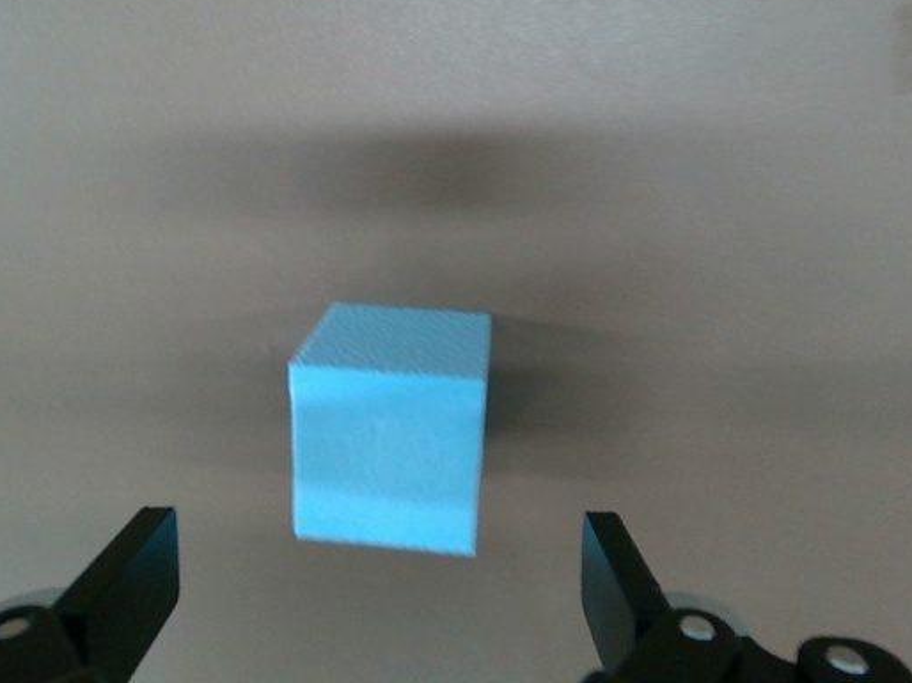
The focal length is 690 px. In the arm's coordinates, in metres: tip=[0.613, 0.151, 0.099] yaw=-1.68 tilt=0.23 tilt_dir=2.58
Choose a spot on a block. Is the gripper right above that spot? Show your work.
Block: at (391, 426)
Where the gripper would land: (404, 435)
Error right in the picture ≈ -0.003 m
Error up in the picture ≈ 0.003 m
Picture right, in the arm's axes = (cos(yaw), sin(yaw)) = (cos(-1.68), sin(-1.68)) = (-0.109, -0.994)
Picture up, in the arm's axes = (-sin(yaw), cos(yaw)) = (0.994, -0.109)
Move = error right · picture right + error up · picture up = -0.003 · (-0.109, -0.994) + 0.003 · (0.994, -0.109) = (0.003, 0.003) m
Target = tip + move = (0.613, 0.151) + (0.003, 0.003) = (0.616, 0.154) m
Length of the move = √(0.003² + 0.003²) = 0.004 m
Lined up (within 0.02 m)? 0.004 < 0.02, so yes
